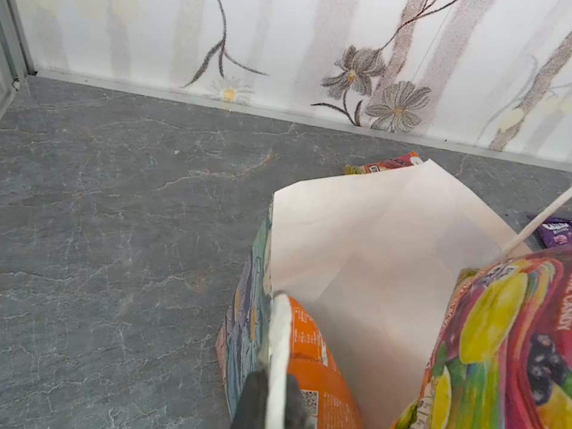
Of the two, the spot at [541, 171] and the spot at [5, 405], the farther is the spot at [541, 171].
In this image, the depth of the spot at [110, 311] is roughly 411 millimetres.
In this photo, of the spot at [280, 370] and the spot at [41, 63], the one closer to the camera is the spot at [280, 370].
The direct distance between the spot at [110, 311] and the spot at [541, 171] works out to 718 millimetres.
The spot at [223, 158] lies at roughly 554 millimetres from the camera.
